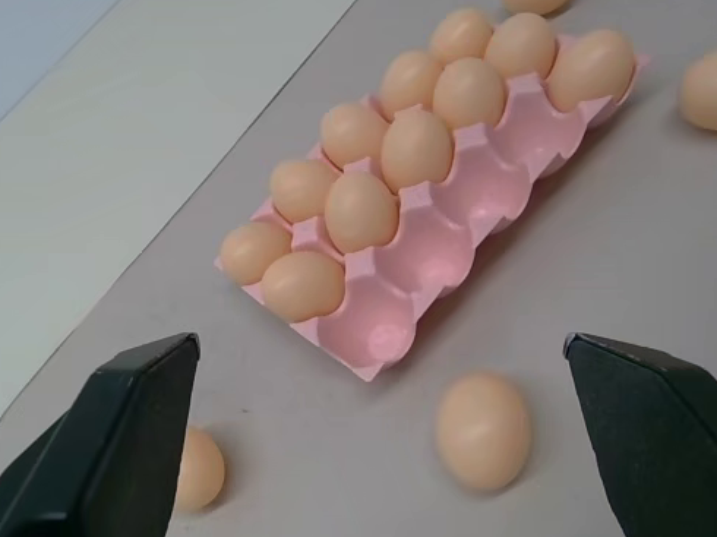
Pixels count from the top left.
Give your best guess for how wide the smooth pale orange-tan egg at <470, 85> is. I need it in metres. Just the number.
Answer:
0.037
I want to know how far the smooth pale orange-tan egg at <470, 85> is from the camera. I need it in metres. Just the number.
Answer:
0.303
